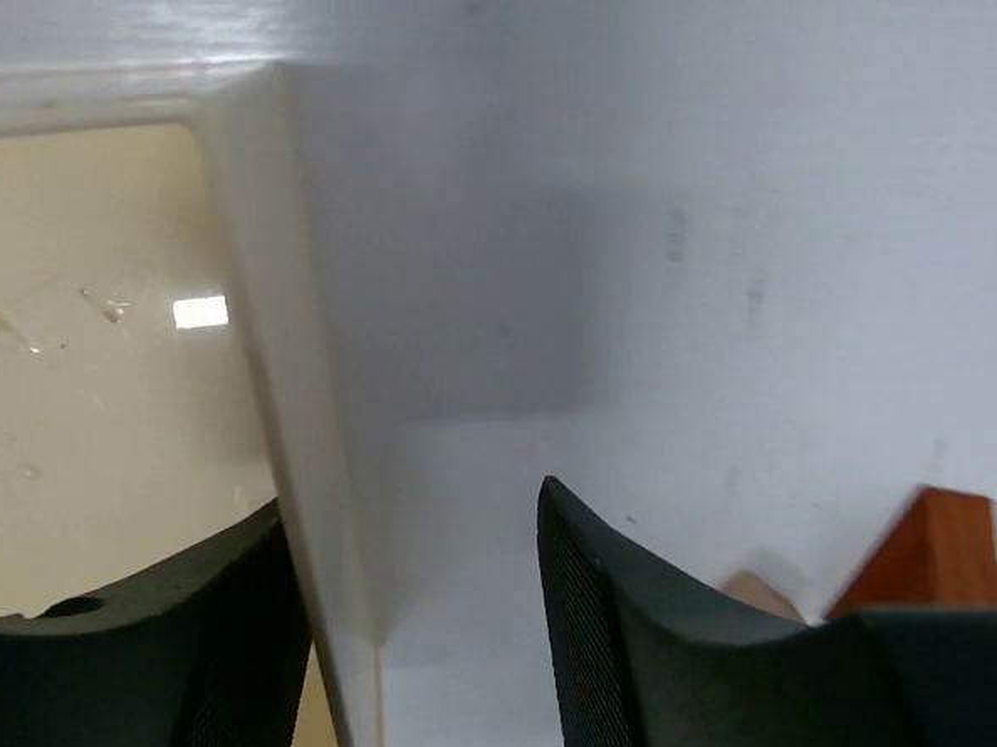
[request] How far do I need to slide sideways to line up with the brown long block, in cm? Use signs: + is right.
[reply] 14.6
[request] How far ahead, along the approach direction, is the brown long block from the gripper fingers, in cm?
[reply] 0.8
